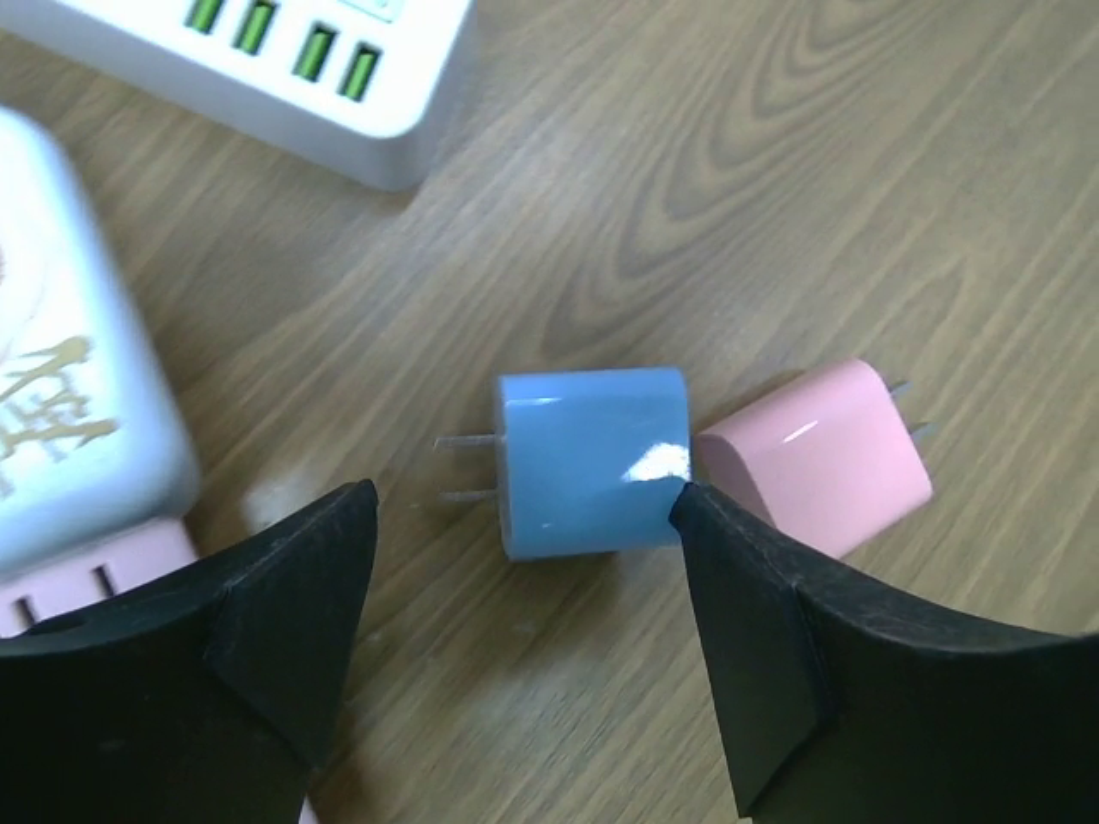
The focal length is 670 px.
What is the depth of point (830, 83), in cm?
18.8
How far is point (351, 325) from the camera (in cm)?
16.4
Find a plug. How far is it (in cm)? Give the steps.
Location: (818, 459)
Endpoints: (782, 386), (867, 539)
Span in pixels = √((867 - 782)² + (539 - 386)²) = 175 px
Physical span ≈ 4.1 cm
Depth = focal length × physical span / span in pixels = 670 × 4.1 / 175 = 15.7 cm
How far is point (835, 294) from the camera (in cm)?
18.8
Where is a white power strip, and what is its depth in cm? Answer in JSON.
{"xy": [346, 84], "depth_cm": 13.5}
